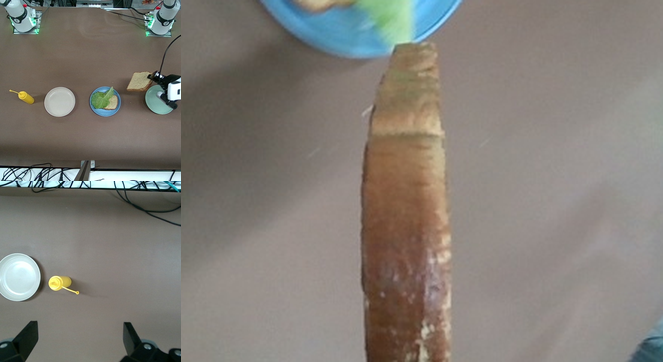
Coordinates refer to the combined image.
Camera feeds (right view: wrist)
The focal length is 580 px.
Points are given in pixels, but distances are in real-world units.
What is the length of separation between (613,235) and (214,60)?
22.68 inches

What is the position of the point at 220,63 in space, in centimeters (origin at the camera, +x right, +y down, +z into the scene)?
(-13.2, -7.7, 38.6)

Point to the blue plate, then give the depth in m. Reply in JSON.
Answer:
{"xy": [449, 6], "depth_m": 0.452}

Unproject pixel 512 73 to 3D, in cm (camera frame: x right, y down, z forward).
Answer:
(8.8, -10.3, 55.3)

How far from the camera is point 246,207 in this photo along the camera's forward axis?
43.3 centimetres

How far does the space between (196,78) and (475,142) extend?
26.4 cm

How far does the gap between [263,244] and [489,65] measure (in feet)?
0.83

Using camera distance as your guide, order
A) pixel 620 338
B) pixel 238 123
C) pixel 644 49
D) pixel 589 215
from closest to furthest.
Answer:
1. pixel 238 123
2. pixel 644 49
3. pixel 589 215
4. pixel 620 338

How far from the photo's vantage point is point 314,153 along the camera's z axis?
0.45m

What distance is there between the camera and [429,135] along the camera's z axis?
0.13 m

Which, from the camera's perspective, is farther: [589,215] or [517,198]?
[589,215]

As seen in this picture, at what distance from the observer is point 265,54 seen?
0.40 meters

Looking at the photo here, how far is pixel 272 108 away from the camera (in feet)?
1.37

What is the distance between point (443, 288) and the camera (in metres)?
0.12

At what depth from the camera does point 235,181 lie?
0.42m

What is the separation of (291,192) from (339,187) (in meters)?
0.04

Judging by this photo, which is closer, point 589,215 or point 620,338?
point 589,215

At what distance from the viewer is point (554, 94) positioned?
1.972ft
